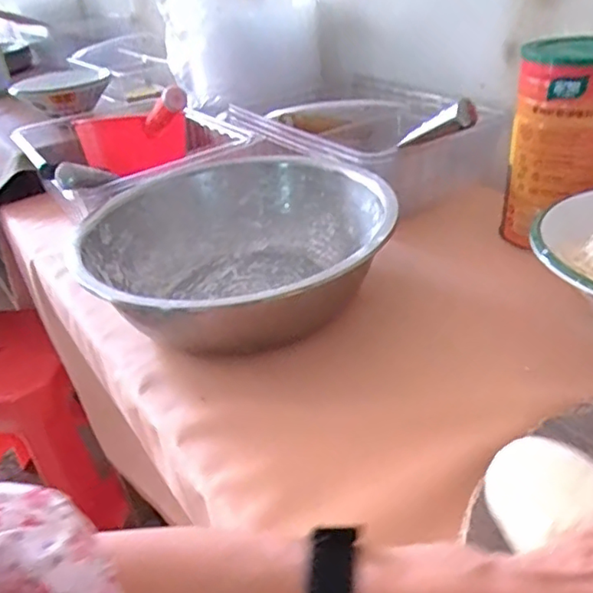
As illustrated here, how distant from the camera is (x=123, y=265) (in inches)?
27.04

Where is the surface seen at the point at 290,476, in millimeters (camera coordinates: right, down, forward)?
(-4, 141, 452)

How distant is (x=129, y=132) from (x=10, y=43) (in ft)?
3.296

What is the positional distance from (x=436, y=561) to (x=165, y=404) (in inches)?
13.33

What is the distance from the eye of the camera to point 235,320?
573 mm

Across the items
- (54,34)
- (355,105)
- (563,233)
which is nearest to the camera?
(563,233)

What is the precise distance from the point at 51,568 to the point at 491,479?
0.246 meters

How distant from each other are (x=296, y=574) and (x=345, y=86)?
912mm

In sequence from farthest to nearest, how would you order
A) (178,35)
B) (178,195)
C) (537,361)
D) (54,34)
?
1. (54,34)
2. (178,35)
3. (178,195)
4. (537,361)

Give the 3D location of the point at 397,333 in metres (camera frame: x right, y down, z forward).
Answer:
(0.095, 0.035, 0.544)

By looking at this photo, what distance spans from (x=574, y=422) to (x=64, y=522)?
35.0 cm

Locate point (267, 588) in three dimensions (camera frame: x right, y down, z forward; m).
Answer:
(-0.012, 0.121, 0.241)

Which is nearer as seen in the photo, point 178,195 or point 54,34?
point 178,195

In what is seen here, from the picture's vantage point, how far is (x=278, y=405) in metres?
0.513

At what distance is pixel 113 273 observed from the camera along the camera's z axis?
65.6 centimetres

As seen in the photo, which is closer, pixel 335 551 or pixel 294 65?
pixel 335 551

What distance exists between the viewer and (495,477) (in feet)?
1.131

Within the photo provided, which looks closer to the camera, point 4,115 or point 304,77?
point 304,77

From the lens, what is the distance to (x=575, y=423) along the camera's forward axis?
1.368 feet

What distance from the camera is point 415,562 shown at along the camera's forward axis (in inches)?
9.73

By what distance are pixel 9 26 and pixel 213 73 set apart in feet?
2.794

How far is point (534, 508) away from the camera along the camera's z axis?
12.47 inches

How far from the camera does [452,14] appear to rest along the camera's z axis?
38.38 inches
